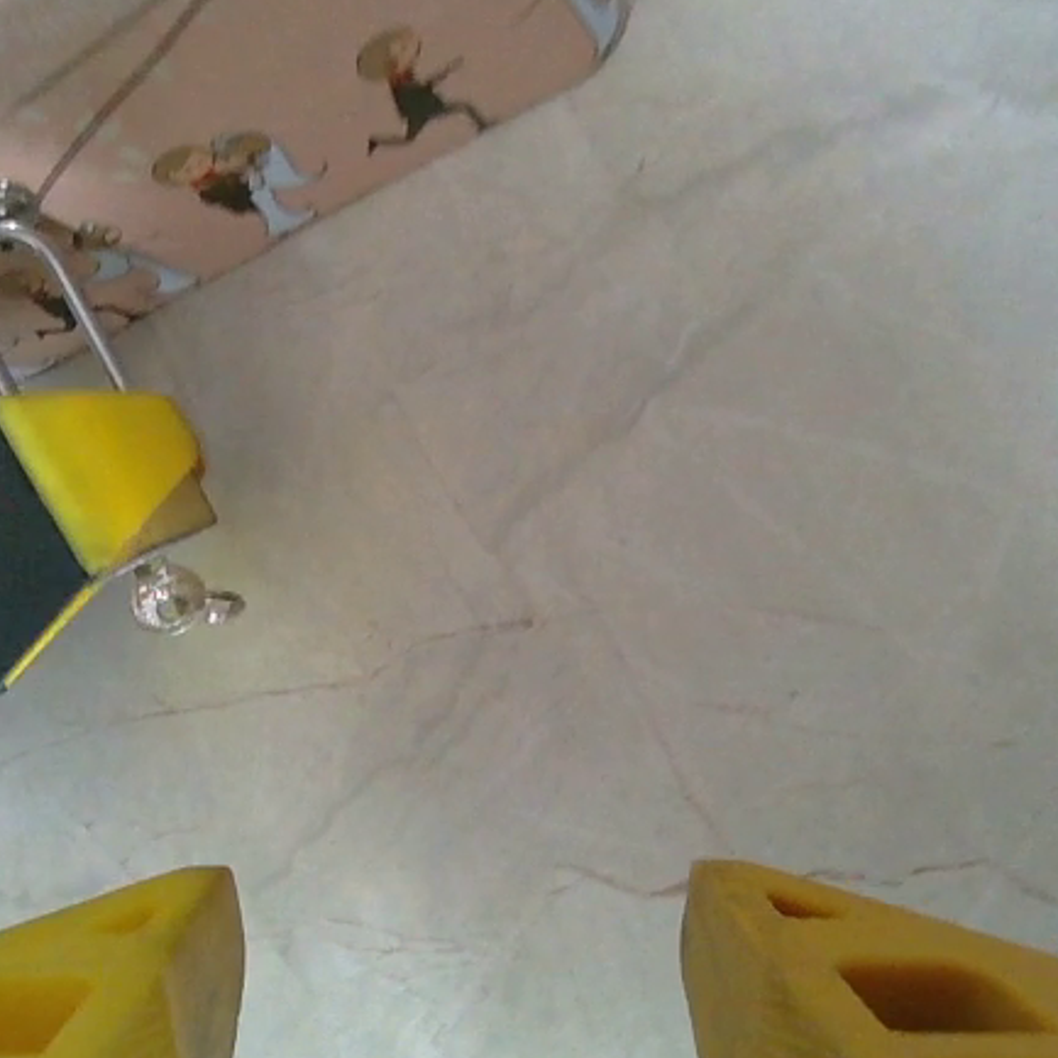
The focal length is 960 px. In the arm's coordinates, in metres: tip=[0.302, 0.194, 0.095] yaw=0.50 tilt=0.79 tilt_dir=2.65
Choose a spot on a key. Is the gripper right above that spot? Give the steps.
Key: pixel (177, 604)
Going straight down, the gripper lands at: (690, 836)
Offset right in the image ≈ -0.112 m
Offset up in the image ≈ 0.047 m
Image right, in the arm's axes = (cos(yaw), sin(yaw)) = (cos(0.50), sin(0.50)) = (0.878, 0.479)
Image up, in the arm's axes = (-sin(yaw), cos(yaw)) = (-0.479, 0.878)
Move = offset right * image right + offset up * image up = -0.112 * (0.878, 0.479) + 0.047 * (-0.479, 0.878) = (-0.121, -0.012) m
Goal = tip + move = (0.302, 0.194) + (-0.121, -0.012) = (0.181, 0.182) m
Length of the move = sqrt((-0.121)^2 + (-0.012)^2) = 0.122 m
Lined up (within 0.02 m)? 0.122 >= 0.02, so no
